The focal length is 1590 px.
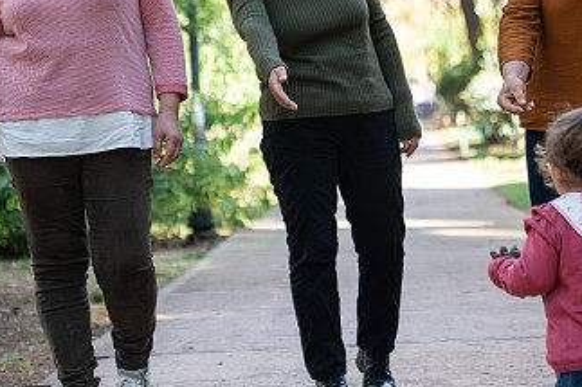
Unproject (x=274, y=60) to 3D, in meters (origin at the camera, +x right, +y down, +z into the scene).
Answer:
(-0.05, -0.43, 5.10)

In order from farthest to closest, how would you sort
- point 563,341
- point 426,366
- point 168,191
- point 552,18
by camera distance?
point 168,191 → point 426,366 → point 552,18 → point 563,341

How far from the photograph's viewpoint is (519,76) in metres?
4.83

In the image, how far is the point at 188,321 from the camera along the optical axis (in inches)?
324

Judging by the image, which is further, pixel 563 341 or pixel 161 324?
pixel 161 324

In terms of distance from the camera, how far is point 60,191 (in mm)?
5131

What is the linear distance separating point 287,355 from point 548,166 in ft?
10.4

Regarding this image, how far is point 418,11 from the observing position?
2428 inches

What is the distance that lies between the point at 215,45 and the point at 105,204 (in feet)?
36.9

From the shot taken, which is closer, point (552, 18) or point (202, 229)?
point (552, 18)

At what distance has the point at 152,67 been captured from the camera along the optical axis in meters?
5.22

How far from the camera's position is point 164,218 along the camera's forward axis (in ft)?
43.7

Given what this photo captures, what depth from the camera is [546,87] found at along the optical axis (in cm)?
495

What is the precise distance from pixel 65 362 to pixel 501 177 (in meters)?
19.0

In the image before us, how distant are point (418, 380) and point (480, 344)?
0.92 meters

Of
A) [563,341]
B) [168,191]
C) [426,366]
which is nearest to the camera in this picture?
[563,341]

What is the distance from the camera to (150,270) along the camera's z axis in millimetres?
5265

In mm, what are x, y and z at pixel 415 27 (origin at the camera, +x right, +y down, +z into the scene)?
(4984, -6646, 63445)

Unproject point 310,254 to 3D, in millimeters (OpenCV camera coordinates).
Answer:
(67, 208, 5394)

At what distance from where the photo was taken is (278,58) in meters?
5.14

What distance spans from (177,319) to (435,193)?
11.9 metres

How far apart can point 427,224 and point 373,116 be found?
9264mm

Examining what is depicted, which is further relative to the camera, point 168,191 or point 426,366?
point 168,191
